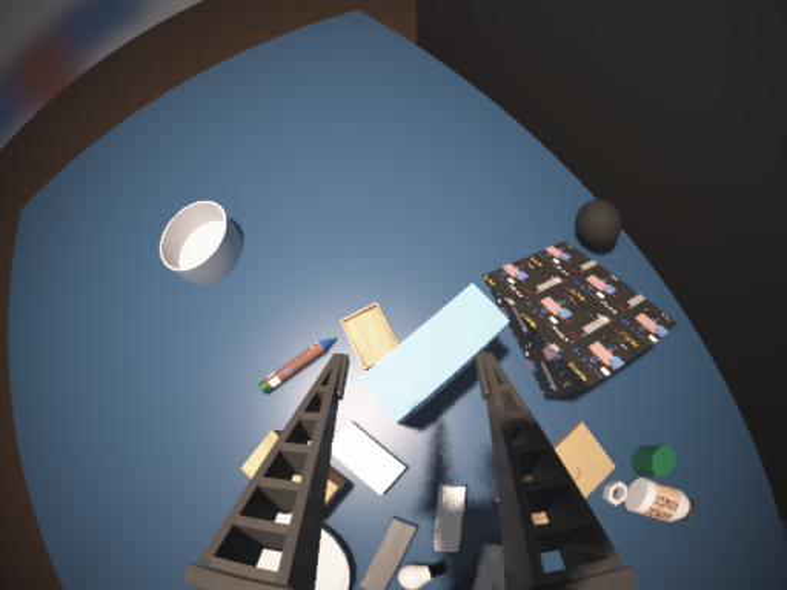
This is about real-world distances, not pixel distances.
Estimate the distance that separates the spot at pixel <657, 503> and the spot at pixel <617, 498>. about 5.2 cm
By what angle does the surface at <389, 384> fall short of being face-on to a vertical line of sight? about 0°
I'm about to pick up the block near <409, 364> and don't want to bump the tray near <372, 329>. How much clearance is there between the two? about 1.6 cm
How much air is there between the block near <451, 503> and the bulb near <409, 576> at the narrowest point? about 1.9 cm
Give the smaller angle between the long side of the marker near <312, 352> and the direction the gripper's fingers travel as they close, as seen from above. about 37°
